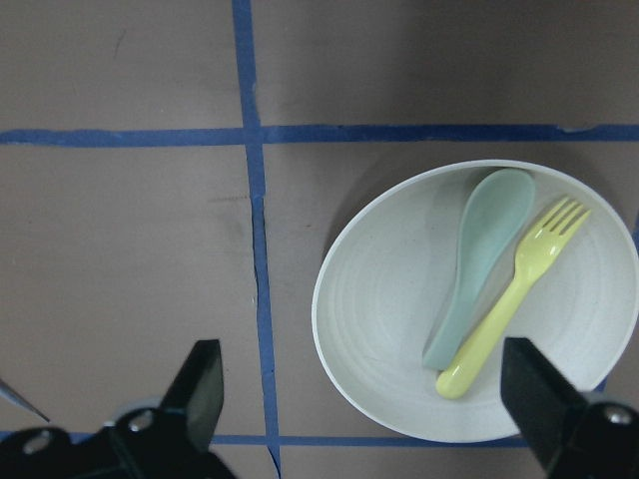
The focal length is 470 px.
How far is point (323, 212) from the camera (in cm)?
28.8
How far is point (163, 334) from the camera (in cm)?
32.5
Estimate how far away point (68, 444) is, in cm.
9.6
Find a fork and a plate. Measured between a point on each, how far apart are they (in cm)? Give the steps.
Fork: at (537, 249), depth ≈ 28.1 cm
Plate: at (382, 291), depth ≈ 30.3 cm
Offset across the image ≈ 9.5 cm
Depth offset = 30.3 - 28.1 = 2.2 cm
Distance = √(offset across the image² + depth offset²) = √(9.5² + 2.2²) = 9.8 cm
